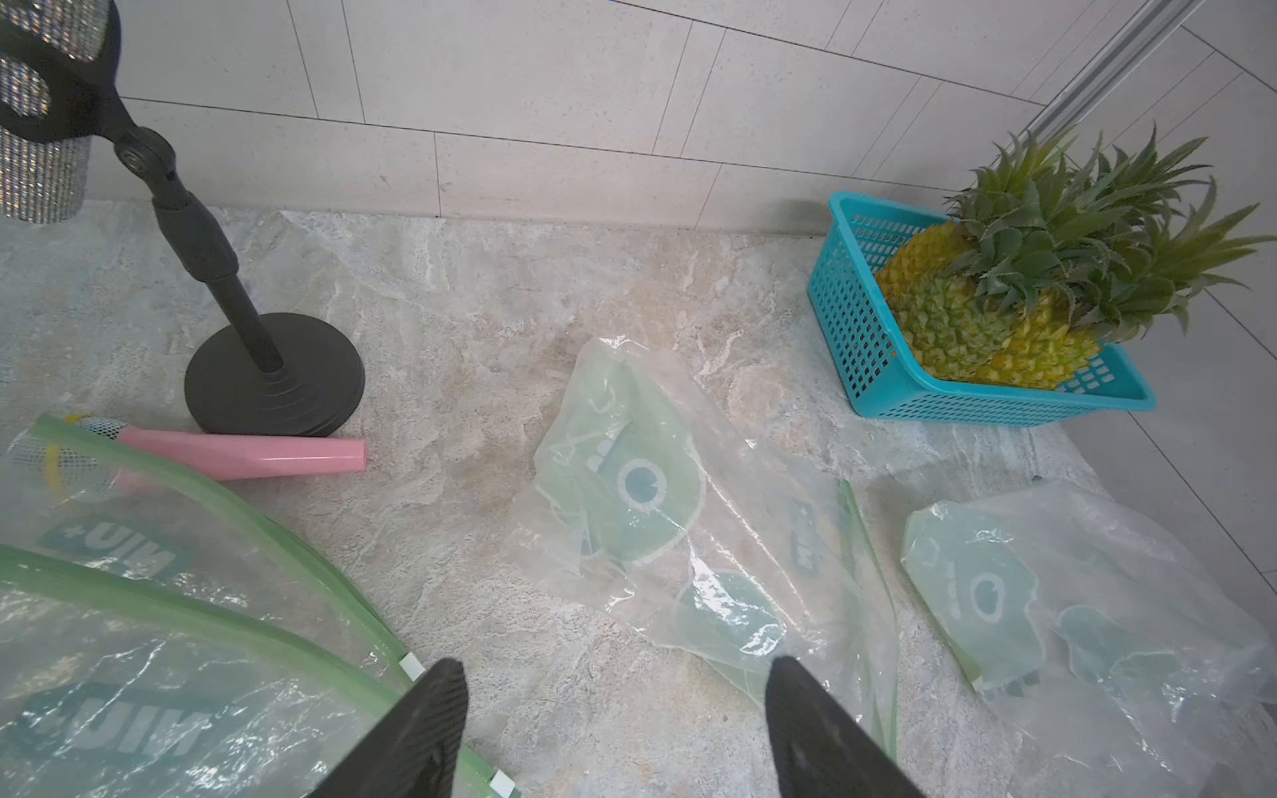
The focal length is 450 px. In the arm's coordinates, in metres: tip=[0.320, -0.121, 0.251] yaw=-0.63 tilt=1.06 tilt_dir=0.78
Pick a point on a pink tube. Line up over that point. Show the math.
Pink tube: pixel (223, 458)
Going straight down, the gripper lands at: (522, 707)
Offset right in the image ~ -0.205 m
Offset up in the image ~ 0.127 m
Image right, in the arm's axes = (cos(yaw), sin(yaw)) = (cos(-0.63), sin(-0.63)) = (0.808, -0.589)
Image up, in the arm's axes = (-sin(yaw), cos(yaw)) = (0.589, 0.808)
Move = offset right * image right + offset up * image up = -0.205 * (0.808, -0.589) + 0.127 * (0.589, 0.808) = (-0.091, 0.223) m
New position = tip + move = (0.320, -0.121) + (-0.091, 0.223) = (0.229, 0.102) m
Distance to move = sqrt((-0.091)**2 + 0.223**2) = 0.241 m
Lined up before moving (within 0.02 m)? 0.241 >= 0.02, so no
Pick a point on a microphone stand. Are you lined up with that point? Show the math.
Microphone stand: pixel (277, 370)
Going straight down, the gripper lands at: (522, 707)
Offset right in the image ~ -0.202 m
Offset up in the image ~ 0.198 m
Image right, in the arm's axes = (cos(yaw), sin(yaw)) = (cos(-0.63), sin(-0.63)) = (0.808, -0.589)
Image up, in the arm's axes = (-sin(yaw), cos(yaw)) = (0.589, 0.808)
Move = offset right * image right + offset up * image up = -0.202 * (0.808, -0.589) + 0.198 * (0.589, 0.808) = (-0.047, 0.279) m
New position = tip + move = (0.320, -0.121) + (-0.047, 0.279) = (0.273, 0.158) m
Distance to move = sqrt((-0.047)**2 + 0.279**2) = 0.283 m
Lined up (within 0.02 m)? 0.283 >= 0.02, so no
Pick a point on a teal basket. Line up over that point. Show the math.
Teal basket: pixel (888, 386)
Going straight down, the gripper lands at: (522, 707)
Offset right in the image ~ 0.327 m
Offset up in the image ~ 0.254 m
Image right, in the arm's axes = (cos(yaw), sin(yaw)) = (cos(-0.63), sin(-0.63)) = (0.808, -0.589)
Image up, in the arm's axes = (-sin(yaw), cos(yaw)) = (0.589, 0.808)
Move = offset right * image right + offset up * image up = 0.327 * (0.808, -0.589) + 0.254 * (0.589, 0.808) = (0.414, 0.013) m
New position = tip + move = (0.320, -0.121) + (0.414, 0.013) = (0.734, -0.108) m
Distance to move = sqrt(0.414**2 + 0.013**2) = 0.414 m
Lined up before moving (within 0.02 m)? 0.414 >= 0.02, so no
